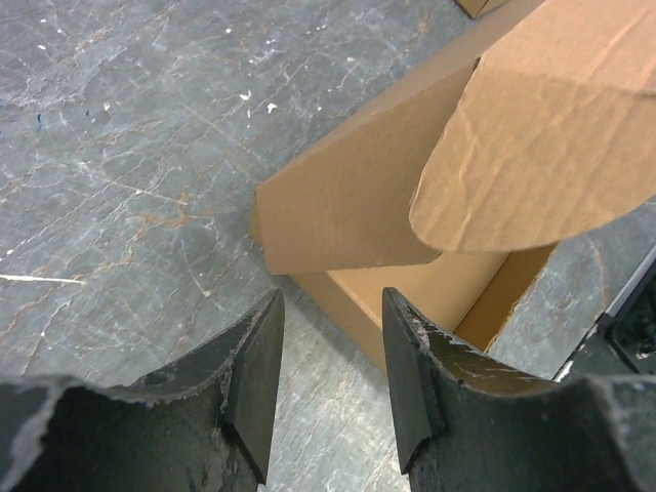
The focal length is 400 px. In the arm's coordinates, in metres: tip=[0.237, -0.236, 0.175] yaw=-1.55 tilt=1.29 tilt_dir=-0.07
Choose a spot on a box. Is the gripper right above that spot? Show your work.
Box: pixel (514, 144)
Spot straight below the gripper: (264, 354)
Error right in the image ~ 0.027 m
Error up in the image ~ 0.022 m
Image right, in the arm's axes = (cos(yaw), sin(yaw)) = (cos(-1.55), sin(-1.55)) = (0.021, -1.000)
Image up, in the arm's axes = (-sin(yaw), cos(yaw)) = (1.000, 0.021)
Move = error right * image right + error up * image up = 0.027 * (0.021, -1.000) + 0.022 * (1.000, 0.021) = (0.023, -0.027) m
Target = tip + move = (0.237, -0.236) + (0.023, -0.027) = (0.260, -0.263) m
Length of the move = sqrt(0.023**2 + (-0.027)**2) = 0.035 m
Lined up (within 0.02 m)? 0.035 >= 0.02, so no
